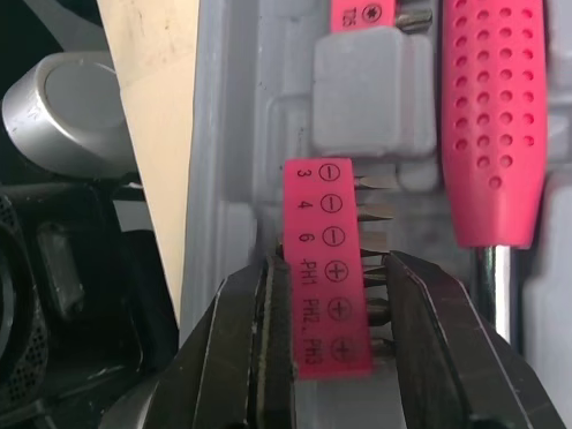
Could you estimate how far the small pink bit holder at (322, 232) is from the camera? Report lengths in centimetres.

That's 9.7 cm.

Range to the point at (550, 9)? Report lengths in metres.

0.103 m from the camera.

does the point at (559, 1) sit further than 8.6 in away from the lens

nope

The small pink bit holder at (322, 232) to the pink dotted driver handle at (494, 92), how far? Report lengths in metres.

It comes to 0.048 m.

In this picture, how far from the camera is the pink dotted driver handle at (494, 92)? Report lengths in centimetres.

I'd estimate 9.6 cm.

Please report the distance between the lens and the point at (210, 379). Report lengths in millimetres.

That's 62 mm.

